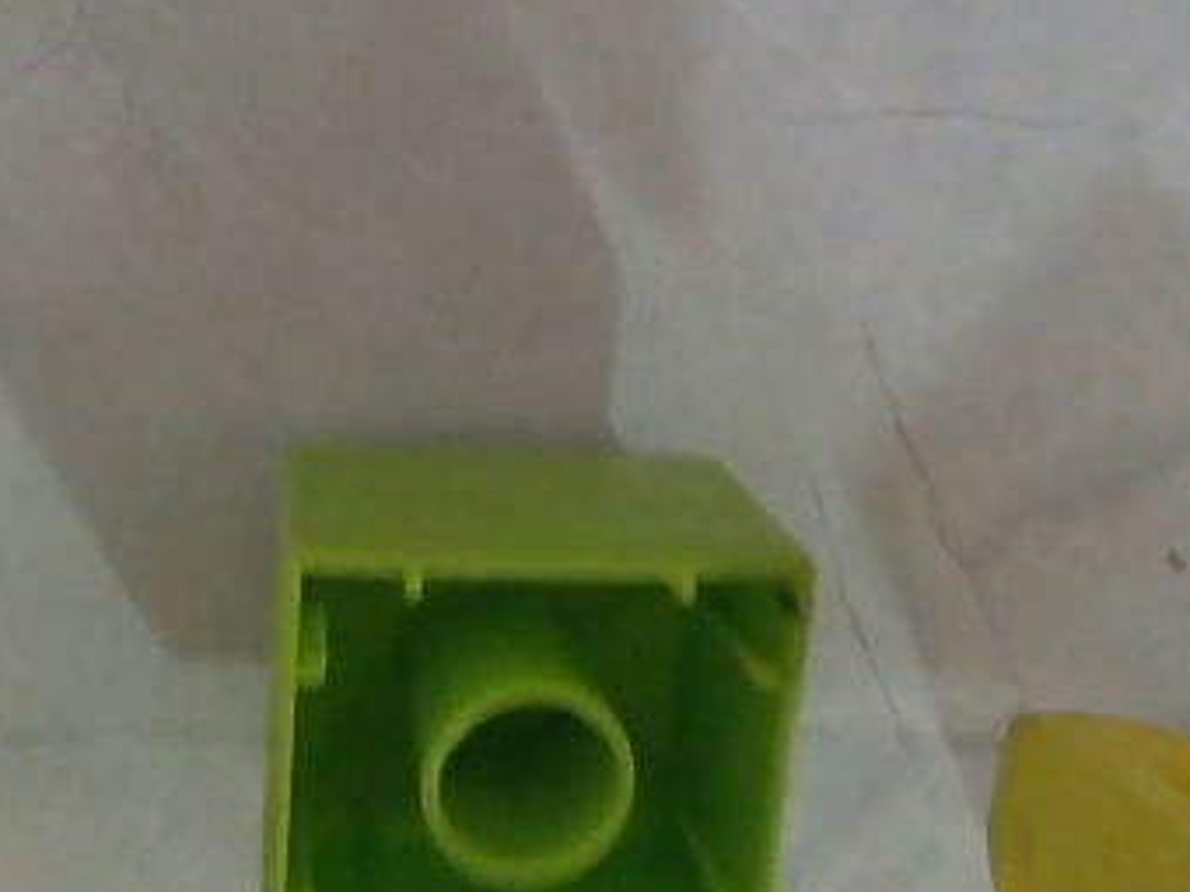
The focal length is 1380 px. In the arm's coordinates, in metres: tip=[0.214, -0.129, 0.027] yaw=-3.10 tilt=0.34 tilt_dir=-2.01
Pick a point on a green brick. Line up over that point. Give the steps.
Green brick: pixel (537, 648)
Where the gripper would land: (478, 790)
Offset right in the picture ≈ 0.003 m
Offset up in the picture ≈ 0.012 m
Picture right, in the arm's axes = (cos(yaw), sin(yaw)) = (cos(-3.10), sin(-3.10)) = (-0.999, -0.042)
Picture up, in the arm's axes = (-sin(yaw), cos(yaw)) = (0.042, -0.999)
Move = offset right × picture right + offset up × picture up = 0.003 × (-0.999, -0.042) + 0.012 × (0.042, -0.999) = (-0.002, -0.012) m
Goal = tip + move = (0.214, -0.129) + (-0.002, -0.012) = (0.212, -0.141) m
Distance to move = √((-0.002)² + (-0.012)²) = 0.012 m
Already lined up (within 0.02 m)? 0.012 < 0.02, so yes
